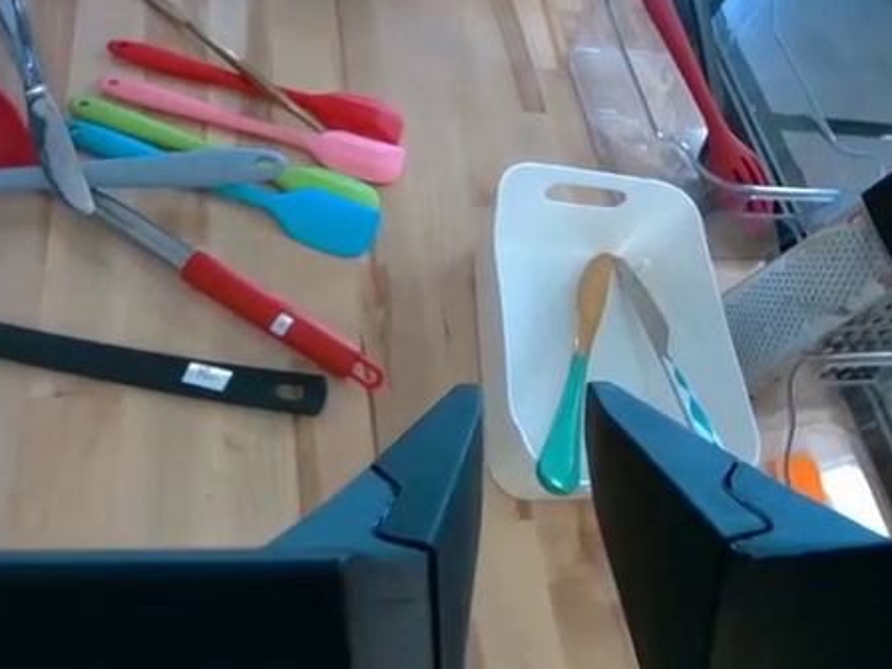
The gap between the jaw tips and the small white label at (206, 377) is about 30 cm.
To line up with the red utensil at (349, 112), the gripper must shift left.
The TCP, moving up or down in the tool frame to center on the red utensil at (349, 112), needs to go 2 cm up.
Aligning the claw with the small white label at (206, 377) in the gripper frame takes 16 cm left and 11 cm down.
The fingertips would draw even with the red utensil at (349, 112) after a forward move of 40 cm.
